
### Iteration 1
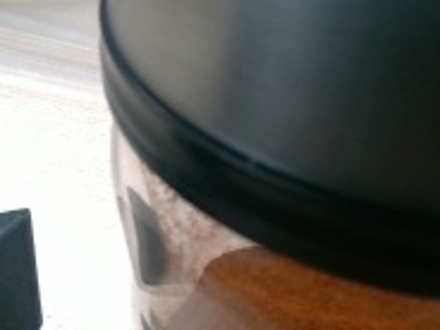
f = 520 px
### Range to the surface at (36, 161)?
The image puts the surface at (36, 161) at a depth of 0.286m.


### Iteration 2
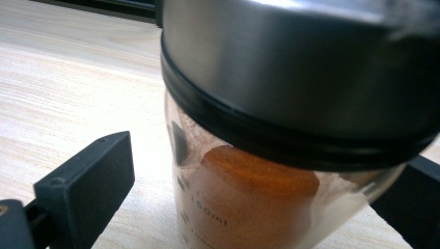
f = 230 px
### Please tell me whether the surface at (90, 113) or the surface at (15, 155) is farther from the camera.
Of the surface at (90, 113) and the surface at (15, 155), the one farther from the camera is the surface at (90, 113).

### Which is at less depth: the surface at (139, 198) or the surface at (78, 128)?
Looking at the surface at (139, 198) and the surface at (78, 128), what sits nearer the lens is the surface at (139, 198).

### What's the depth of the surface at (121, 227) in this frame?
The surface at (121, 227) lies at roughly 0.193m from the camera.

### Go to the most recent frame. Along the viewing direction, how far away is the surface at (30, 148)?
The distance between the lens and the surface at (30, 148) is 0.234m.

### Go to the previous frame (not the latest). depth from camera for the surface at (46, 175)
By my estimate, the surface at (46, 175) is 0.279m from the camera.

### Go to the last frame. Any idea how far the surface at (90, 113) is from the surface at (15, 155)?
Measured point to point, the surface at (90, 113) and the surface at (15, 155) are 0.081m apart.

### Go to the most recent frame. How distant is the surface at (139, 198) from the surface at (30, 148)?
The surface at (30, 148) and the surface at (139, 198) are 0.132m apart.

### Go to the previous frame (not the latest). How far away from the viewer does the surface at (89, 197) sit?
Measured from the camera, the surface at (89, 197) is 0.270m away.

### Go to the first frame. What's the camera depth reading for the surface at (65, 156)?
By my estimate, the surface at (65, 156) is 0.289m from the camera.

